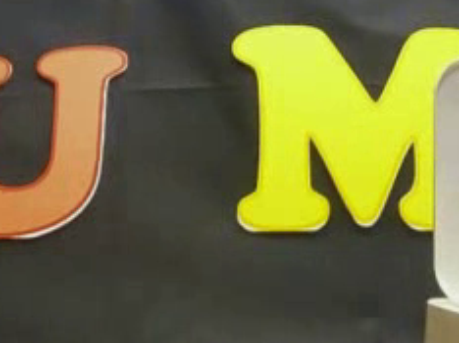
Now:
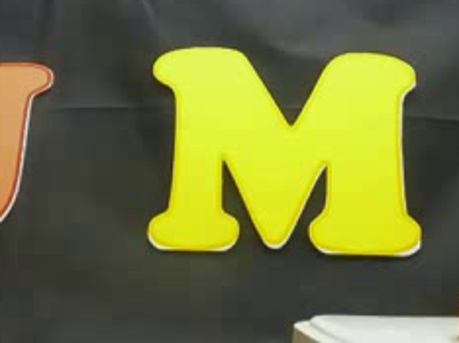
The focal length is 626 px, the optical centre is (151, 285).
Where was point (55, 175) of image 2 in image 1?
[137, 159]
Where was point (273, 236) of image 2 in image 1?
[364, 213]
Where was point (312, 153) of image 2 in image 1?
[399, 129]
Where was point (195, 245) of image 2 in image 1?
[286, 226]
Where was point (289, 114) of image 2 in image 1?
[372, 90]
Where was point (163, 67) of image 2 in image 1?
[241, 46]
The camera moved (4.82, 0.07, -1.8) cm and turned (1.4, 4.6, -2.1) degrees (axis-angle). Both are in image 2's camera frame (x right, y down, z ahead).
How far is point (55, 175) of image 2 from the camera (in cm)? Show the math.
Match in image 1: (137, 159)
Lens distortion: too large to triangulate
Estimated depth ~ 72.7 cm
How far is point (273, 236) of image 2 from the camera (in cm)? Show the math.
Match in image 1: (364, 213)
Lens distortion: too large to triangulate
Estimated depth ~ 71.3 cm
